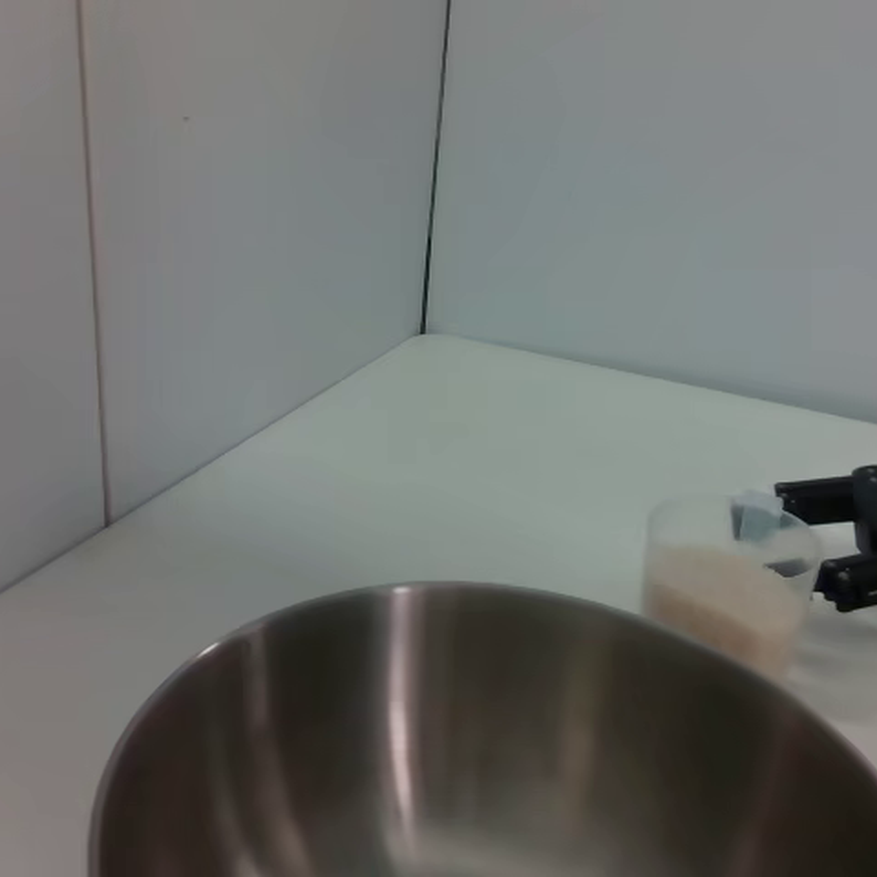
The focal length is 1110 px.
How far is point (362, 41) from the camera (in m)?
0.721
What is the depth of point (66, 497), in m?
0.573
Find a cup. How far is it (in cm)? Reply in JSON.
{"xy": [728, 585], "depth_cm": 46.7}
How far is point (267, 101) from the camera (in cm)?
64.4
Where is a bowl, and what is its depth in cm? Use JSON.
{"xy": [517, 733], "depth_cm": 40.1}
